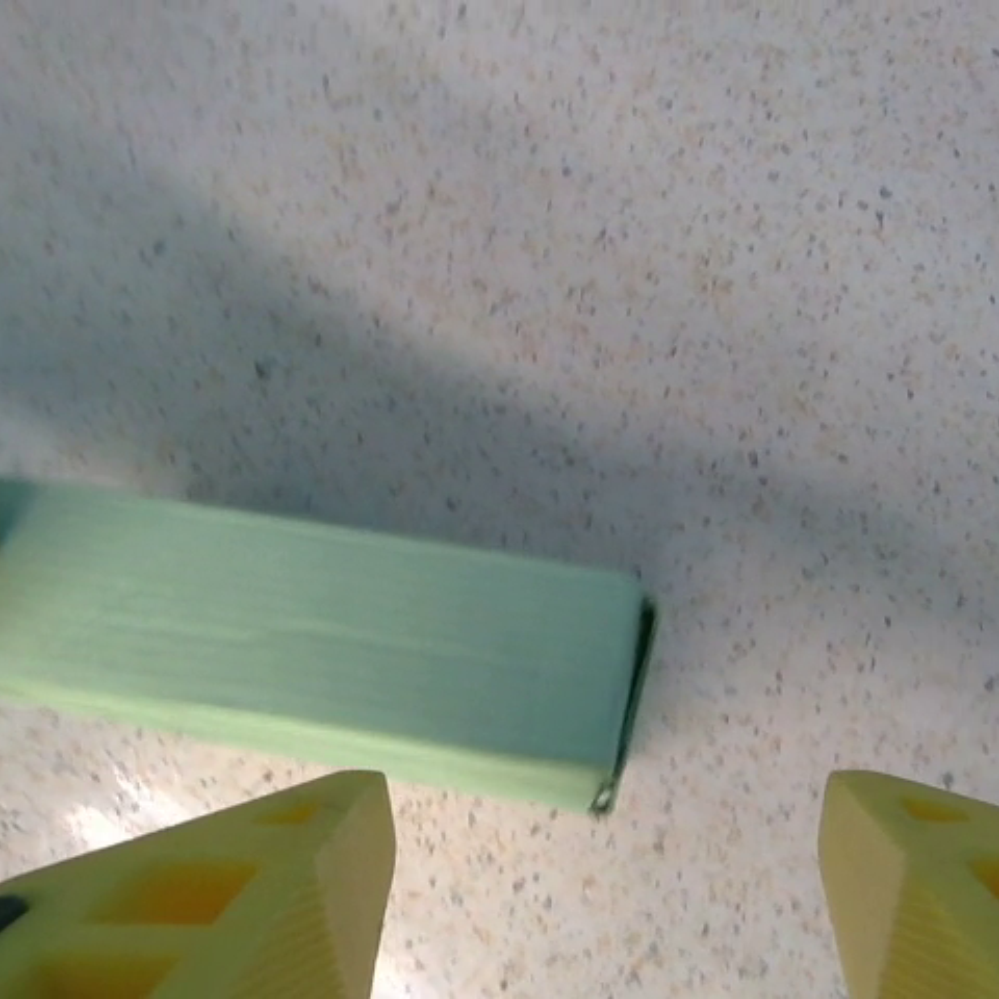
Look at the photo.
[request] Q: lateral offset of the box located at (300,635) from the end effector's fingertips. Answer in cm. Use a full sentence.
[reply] The left/right gap between the gripper fingers and the box located at (300,635) measures 5.5 cm left.
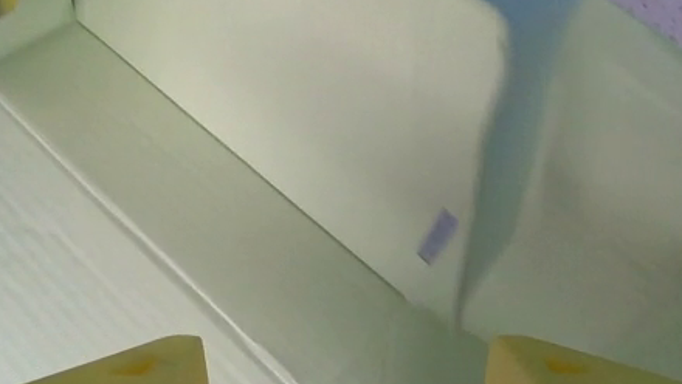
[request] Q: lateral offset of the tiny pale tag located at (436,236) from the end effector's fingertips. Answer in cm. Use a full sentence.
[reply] The left/right gap between the gripper fingers and the tiny pale tag located at (436,236) measures 2.2 cm right.
